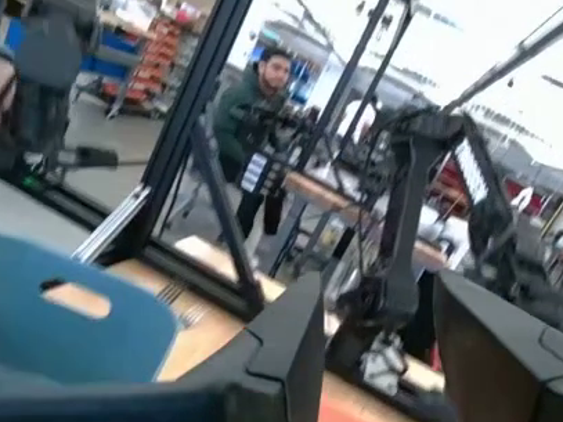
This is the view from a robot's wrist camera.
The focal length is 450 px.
(1) From the point at (x=150, y=54), how far is the point at (x=562, y=56)?
[1] 662 cm
[2] 400 cm
Solution: [2] 400 cm
(2) Tell me how far into the scene the point at (x=394, y=325) sits, measured from the camera.
[1] 62 cm
[2] 15 cm
[3] 31 cm
Solution: [1] 62 cm
(3) How much distance separates the camera from the point at (x=155, y=68)?
[1] 470 cm
[2] 101 cm
[3] 218 cm
Solution: [1] 470 cm
(4) Please compute the straight-line distance between the point at (x=394, y=325) and the point at (x=155, y=68).
[1] 153 cm
[2] 460 cm
[3] 265 cm
Solution: [2] 460 cm
(5) Measure the point at (x=454, y=365) to the point at (x=401, y=303), straight line.
[1] 96 cm
[2] 53 cm
Solution: [2] 53 cm
(6) How far into the scene is the point at (x=562, y=56), counting from the camera?
[1] 222 cm
[2] 404 cm
Solution: [2] 404 cm
(7) How far back is the point at (x=401, y=303) relative to the point at (x=454, y=365), as seen by the camera?
[1] 13 cm
[2] 50 cm
[3] 26 cm
Solution: [2] 50 cm
